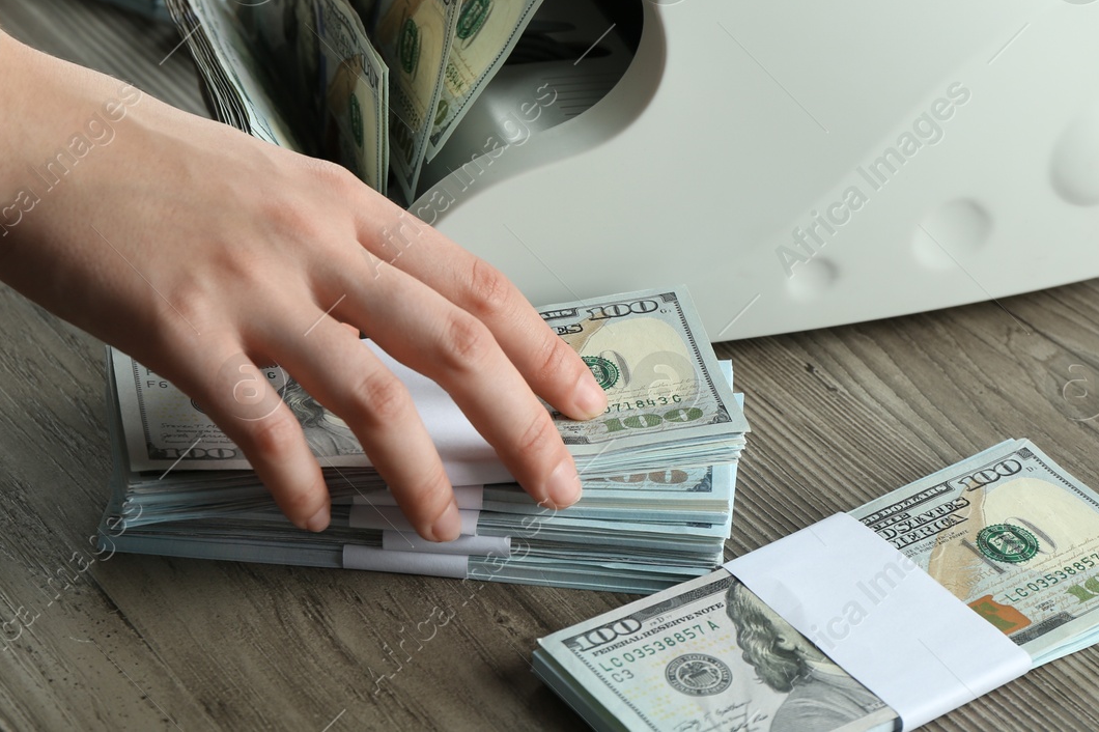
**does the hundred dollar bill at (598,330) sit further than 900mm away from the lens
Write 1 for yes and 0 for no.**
0

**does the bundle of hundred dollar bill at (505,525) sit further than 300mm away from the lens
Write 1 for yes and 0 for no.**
1

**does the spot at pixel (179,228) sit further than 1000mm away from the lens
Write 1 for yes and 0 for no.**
0

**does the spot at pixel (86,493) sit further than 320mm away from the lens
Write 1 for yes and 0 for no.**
1

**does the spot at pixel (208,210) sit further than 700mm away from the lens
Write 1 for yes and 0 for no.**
0

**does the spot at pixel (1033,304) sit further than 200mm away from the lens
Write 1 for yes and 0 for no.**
1

